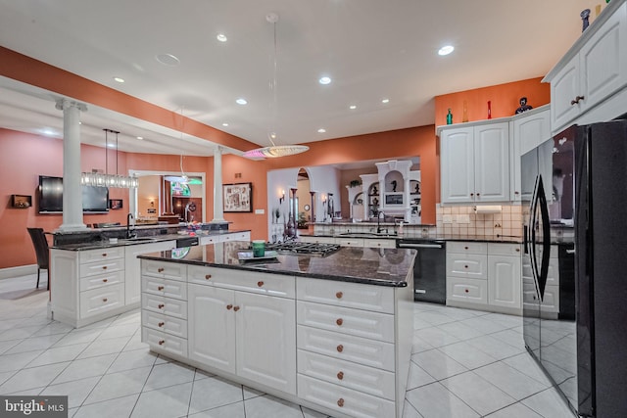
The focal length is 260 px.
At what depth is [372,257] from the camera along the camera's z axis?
2.05 m

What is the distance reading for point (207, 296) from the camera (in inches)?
76.5

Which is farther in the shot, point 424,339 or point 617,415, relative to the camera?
point 424,339

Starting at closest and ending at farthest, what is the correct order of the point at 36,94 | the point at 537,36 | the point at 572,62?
the point at 572,62
the point at 537,36
the point at 36,94

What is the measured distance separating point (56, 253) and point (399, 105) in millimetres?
4895

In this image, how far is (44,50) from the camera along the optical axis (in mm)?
2633

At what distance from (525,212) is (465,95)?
207cm

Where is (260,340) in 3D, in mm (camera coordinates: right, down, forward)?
(-351, 863, 1736)

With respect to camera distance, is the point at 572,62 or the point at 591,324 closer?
the point at 591,324

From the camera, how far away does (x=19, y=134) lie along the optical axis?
5172 millimetres

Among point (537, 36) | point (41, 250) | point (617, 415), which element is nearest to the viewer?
point (617, 415)

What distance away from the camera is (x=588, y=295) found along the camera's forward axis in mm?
1471

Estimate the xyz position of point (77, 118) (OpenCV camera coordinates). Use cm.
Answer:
(-291, -111, 327)

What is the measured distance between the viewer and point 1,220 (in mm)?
4938

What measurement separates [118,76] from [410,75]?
3529 mm

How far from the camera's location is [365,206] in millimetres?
11352

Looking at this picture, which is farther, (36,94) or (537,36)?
(36,94)

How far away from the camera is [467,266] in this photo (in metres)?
3.30

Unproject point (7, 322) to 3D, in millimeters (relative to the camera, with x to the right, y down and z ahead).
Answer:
(-3505, 1301, 3025)

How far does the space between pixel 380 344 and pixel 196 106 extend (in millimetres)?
4142

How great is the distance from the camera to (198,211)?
44.2 ft

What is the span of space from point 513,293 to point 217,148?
215 inches

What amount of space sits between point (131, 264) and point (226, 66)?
8.89ft
